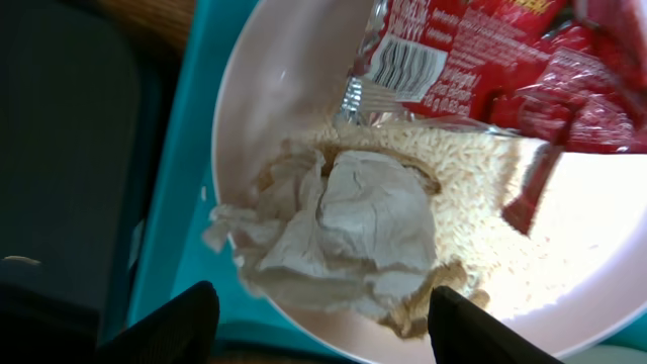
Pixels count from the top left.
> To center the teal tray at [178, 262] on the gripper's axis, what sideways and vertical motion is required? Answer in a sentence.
The alignment correction needed for the teal tray at [178, 262] in gripper coordinates is 7.0 cm left and 3.3 cm down.
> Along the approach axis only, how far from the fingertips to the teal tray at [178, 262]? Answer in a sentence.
Moving straight along its axis, the tool tip reaches the level of the teal tray at [178, 262] after 5.5 cm.
